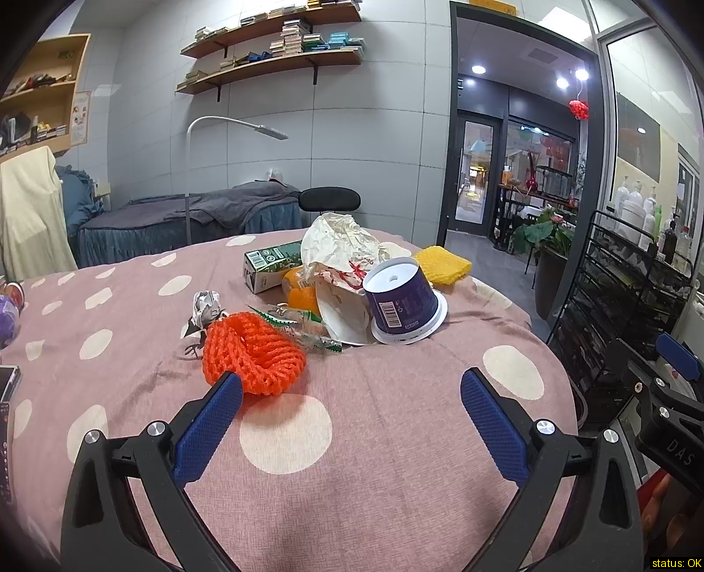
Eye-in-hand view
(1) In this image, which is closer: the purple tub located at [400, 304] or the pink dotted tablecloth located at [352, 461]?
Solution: The pink dotted tablecloth
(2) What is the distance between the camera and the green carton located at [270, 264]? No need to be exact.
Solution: 354 mm
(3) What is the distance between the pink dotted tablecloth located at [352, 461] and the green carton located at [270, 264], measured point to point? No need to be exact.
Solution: 278 mm
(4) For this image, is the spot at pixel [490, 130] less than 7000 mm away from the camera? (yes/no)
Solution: Yes
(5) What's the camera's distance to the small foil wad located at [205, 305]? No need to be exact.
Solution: 259 mm
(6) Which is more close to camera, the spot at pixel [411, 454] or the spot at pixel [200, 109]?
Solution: The spot at pixel [411, 454]
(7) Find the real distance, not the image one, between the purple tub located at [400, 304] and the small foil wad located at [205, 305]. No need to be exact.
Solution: 204 mm
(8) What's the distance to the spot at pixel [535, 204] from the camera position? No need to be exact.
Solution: 3416 mm
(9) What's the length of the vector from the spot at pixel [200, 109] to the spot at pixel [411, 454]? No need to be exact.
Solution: 2072 mm
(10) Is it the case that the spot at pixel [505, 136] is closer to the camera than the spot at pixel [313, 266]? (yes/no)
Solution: No
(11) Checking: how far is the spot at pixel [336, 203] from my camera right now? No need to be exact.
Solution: 1330 mm
